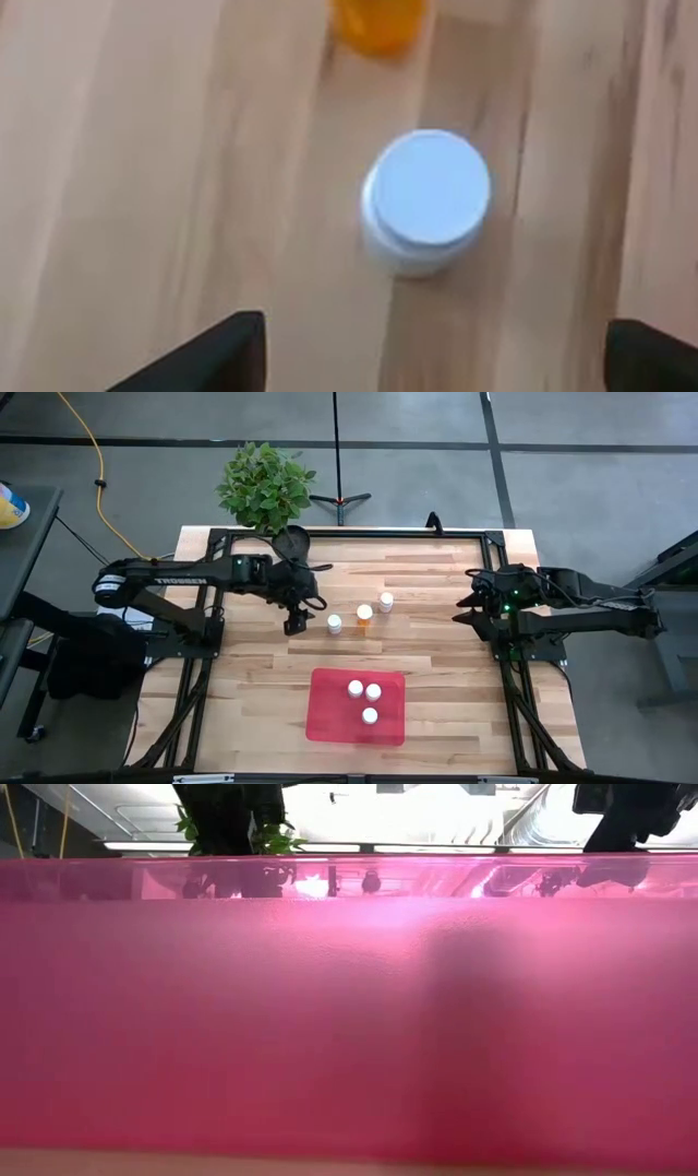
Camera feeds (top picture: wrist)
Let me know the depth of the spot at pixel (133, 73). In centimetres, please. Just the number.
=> 29.7
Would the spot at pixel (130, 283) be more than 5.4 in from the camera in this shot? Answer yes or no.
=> yes
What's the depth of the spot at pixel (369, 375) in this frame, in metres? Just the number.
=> 0.267
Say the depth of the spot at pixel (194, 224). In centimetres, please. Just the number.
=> 28.2
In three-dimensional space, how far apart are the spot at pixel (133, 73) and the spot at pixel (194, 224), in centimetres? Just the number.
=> 6.9
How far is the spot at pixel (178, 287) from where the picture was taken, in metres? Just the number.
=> 0.277
